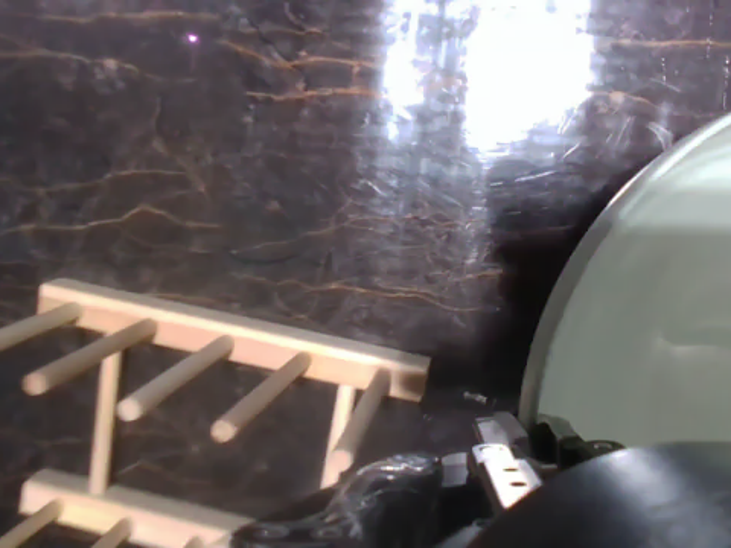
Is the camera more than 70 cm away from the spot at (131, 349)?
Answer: No.
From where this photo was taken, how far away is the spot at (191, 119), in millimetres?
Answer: 355 mm.
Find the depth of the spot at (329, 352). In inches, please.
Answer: 13.8 in.
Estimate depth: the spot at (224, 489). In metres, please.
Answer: 0.383 m.
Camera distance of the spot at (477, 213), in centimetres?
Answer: 33.5 cm.
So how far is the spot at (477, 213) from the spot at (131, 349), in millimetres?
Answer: 199 mm.
